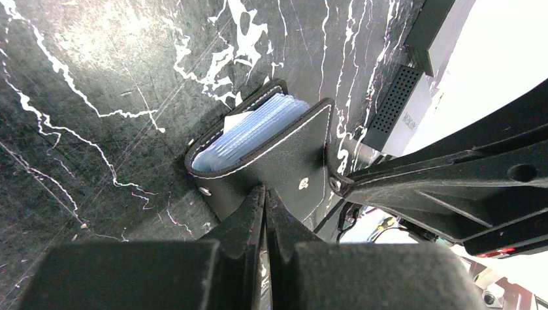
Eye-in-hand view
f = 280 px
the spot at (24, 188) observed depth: 8.5 cm
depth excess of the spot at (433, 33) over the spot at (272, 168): 14.0 cm
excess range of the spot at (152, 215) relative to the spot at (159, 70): 3.1 cm
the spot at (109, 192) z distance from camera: 10.9 cm
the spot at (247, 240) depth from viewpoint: 7.8 cm
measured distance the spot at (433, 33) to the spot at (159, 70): 28.2 cm
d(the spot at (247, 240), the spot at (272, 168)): 6.6 cm
